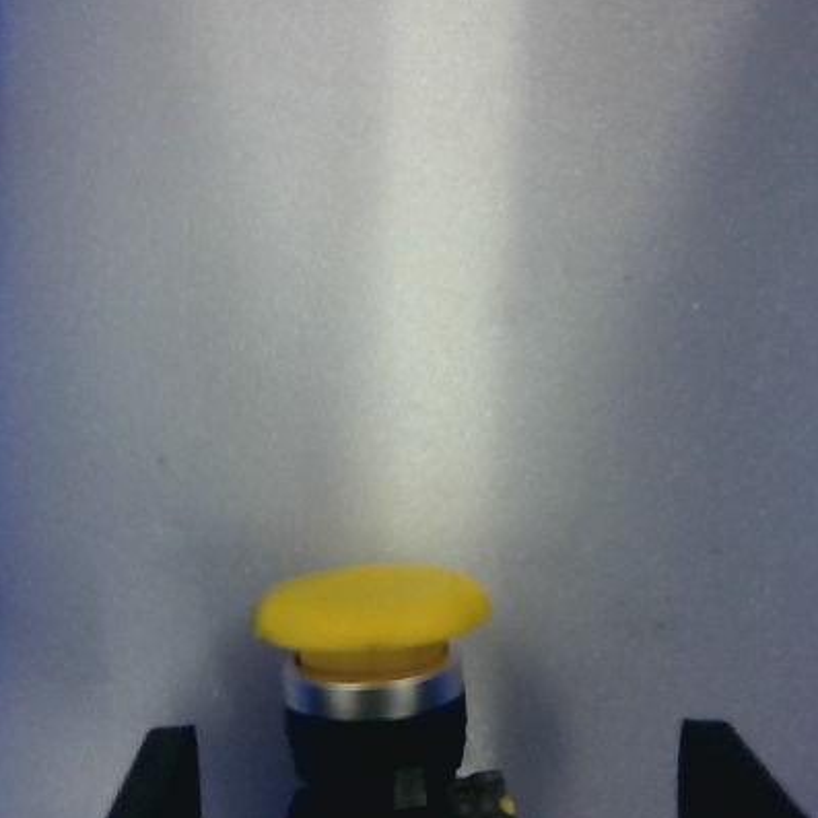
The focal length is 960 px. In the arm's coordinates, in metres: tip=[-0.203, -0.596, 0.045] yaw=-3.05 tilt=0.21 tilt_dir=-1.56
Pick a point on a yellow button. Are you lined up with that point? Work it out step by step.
Yellow button: at (371, 621)
Going straight down, the gripper lands at: (435, 761)
Offset right in the image ≈ -0.010 m
Offset up in the image ≈ 0.025 m
Image right, in the arm's axes = (cos(yaw), sin(yaw)) = (cos(-3.05), sin(-3.05)) = (-0.996, -0.091)
Image up, in the arm's axes = (-sin(yaw), cos(yaw)) = (0.091, -0.996)
Move = offset right × image right + offset up × image up = -0.010 × (-0.996, -0.091) + 0.025 × (0.091, -0.996) = (0.012, -0.024) m
Target = tip + move = (-0.203, -0.596) + (0.012, -0.024) = (-0.191, -0.620) m
Distance to move = √(0.012² + (-0.024)²) = 0.027 m
Lined up (within 0.02 m)? 0.027 ≥ 0.02, so no
